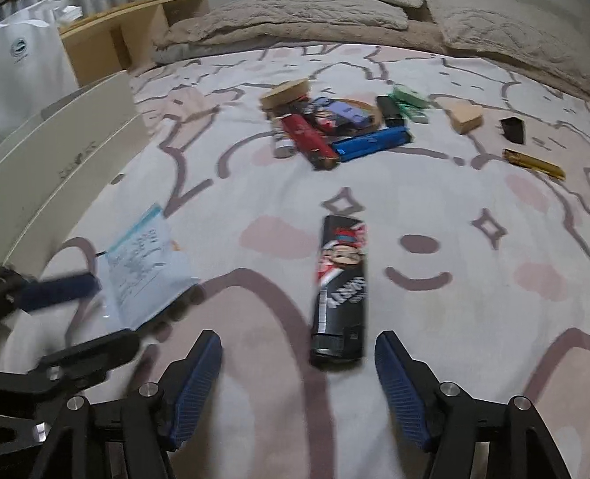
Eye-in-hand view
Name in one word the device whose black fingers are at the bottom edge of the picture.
Gripper
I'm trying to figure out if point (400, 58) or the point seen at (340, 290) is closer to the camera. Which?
The point seen at (340, 290)
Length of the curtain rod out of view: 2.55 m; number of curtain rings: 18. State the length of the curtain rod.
2.55 m
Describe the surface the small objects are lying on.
A pale patterned fabric sheet
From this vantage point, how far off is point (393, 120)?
243 millimetres
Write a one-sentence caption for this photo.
A black gripper reaches toward a small dark item with a cartoon picture on it, with a pile of colorful small objects behind.
